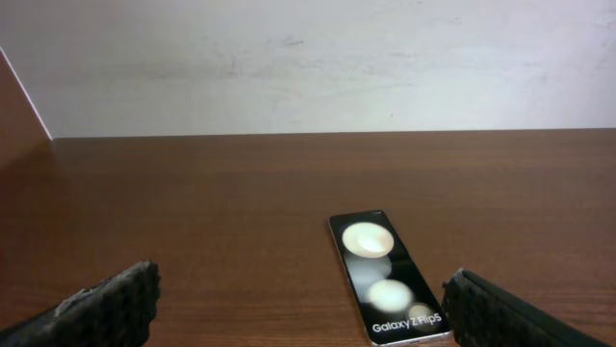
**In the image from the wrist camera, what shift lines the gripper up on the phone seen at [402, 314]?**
Right by 8.1 centimetres; down by 15.1 centimetres.

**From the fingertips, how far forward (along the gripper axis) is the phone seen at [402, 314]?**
11.4 centimetres.

